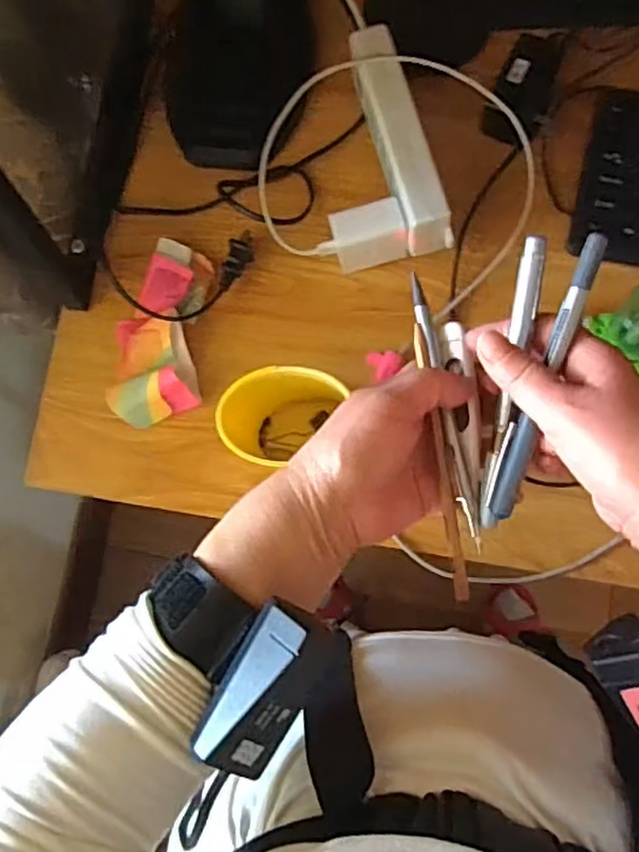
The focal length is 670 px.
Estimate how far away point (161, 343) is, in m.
0.546
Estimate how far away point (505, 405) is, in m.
0.326
